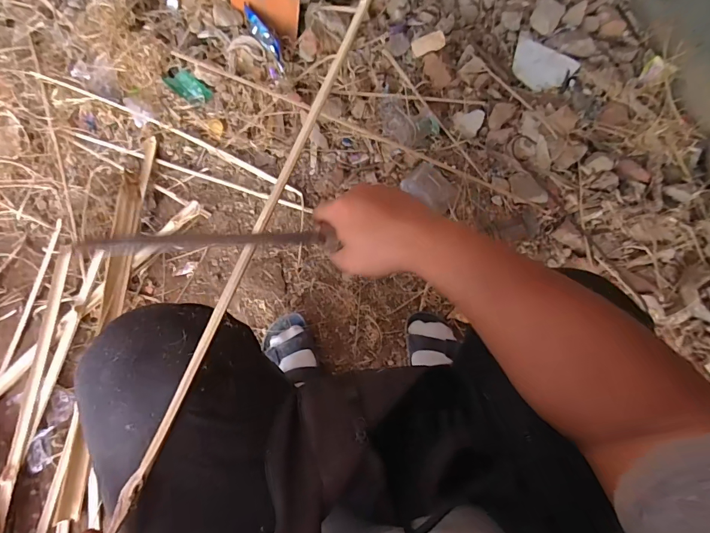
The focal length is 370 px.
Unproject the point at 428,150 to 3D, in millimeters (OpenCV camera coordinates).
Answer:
(181, -286, 911)

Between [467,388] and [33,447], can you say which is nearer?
[467,388]

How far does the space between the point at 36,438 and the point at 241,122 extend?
78.3 centimetres

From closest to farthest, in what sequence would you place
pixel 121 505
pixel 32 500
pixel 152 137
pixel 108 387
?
1. pixel 121 505
2. pixel 108 387
3. pixel 32 500
4. pixel 152 137

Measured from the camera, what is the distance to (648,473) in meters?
0.23

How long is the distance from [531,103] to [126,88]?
99.9 cm

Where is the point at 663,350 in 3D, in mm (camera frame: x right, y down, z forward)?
(225, 61, 271)

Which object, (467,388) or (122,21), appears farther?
(122,21)

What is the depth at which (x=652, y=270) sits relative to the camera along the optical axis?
0.76 meters

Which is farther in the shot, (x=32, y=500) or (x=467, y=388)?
(x=32, y=500)

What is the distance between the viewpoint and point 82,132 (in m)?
0.91

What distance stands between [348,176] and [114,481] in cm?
70.9

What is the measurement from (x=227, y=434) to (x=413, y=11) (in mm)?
1114

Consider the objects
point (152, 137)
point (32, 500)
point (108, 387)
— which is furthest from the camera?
point (152, 137)

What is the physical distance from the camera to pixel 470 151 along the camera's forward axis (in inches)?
35.76

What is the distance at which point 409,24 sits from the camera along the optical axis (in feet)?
3.25

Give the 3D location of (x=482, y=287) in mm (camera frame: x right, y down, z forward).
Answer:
(104, 17, 303)

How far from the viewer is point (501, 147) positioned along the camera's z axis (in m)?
0.90

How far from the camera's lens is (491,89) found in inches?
36.35

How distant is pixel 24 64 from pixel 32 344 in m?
0.69

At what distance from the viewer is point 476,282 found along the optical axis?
0.30 metres

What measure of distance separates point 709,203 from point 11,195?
1.57 meters

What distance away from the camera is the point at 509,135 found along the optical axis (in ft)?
2.94
